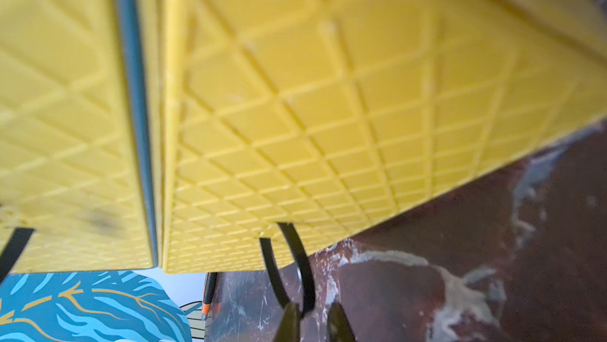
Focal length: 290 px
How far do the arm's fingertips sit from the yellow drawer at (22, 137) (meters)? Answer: Right now, the yellow drawer at (22, 137) is 0.086 meters from the gripper tips.
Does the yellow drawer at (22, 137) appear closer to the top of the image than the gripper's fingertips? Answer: Yes.
